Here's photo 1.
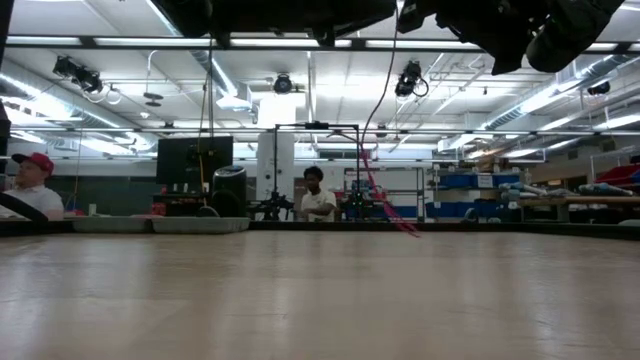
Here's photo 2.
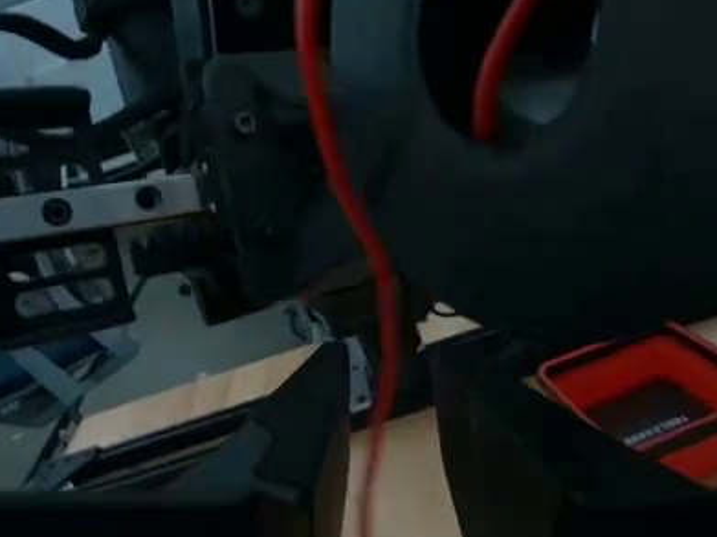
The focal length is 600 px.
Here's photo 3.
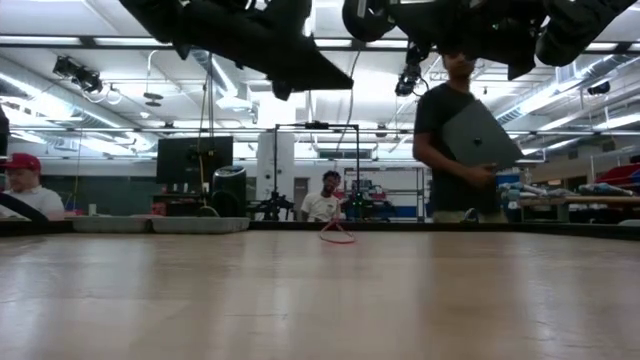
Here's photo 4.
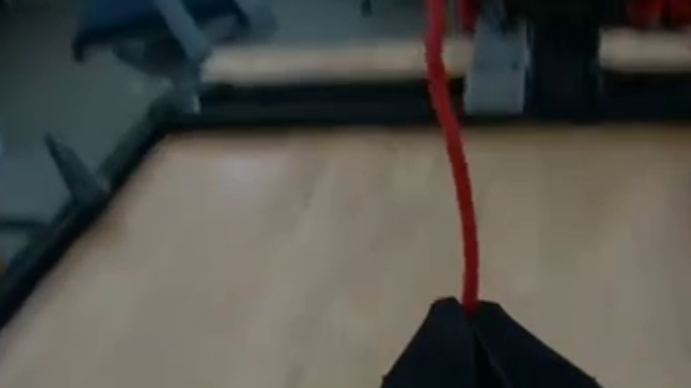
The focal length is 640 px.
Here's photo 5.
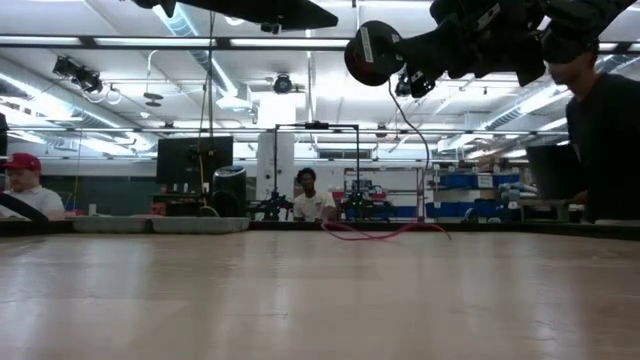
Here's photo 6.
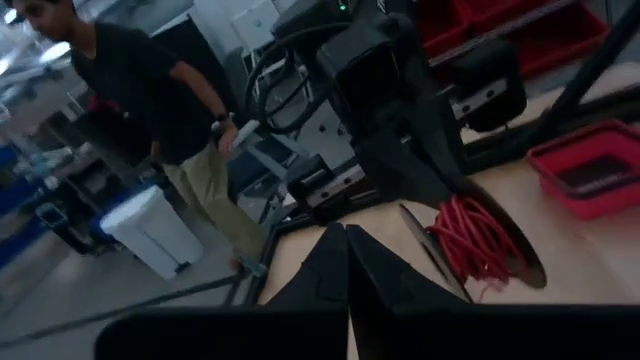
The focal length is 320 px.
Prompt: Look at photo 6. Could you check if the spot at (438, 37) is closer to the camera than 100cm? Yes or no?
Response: No.

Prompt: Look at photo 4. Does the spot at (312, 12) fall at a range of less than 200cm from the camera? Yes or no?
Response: No.

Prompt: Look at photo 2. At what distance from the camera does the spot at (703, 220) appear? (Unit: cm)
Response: 4.9cm.

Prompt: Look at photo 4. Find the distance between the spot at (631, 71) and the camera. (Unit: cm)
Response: 52.6cm.

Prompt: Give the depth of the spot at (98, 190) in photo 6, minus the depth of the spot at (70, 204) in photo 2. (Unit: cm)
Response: 320.2cm.

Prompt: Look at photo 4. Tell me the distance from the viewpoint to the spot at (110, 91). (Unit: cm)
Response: 268.2cm.

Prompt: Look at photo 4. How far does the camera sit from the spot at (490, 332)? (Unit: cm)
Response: 8.9cm.

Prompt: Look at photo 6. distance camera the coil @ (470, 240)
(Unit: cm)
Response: 14.7cm.

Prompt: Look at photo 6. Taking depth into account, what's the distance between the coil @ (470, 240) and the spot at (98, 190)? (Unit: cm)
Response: 398.2cm.

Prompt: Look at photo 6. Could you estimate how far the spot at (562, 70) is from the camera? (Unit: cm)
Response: 161.6cm.

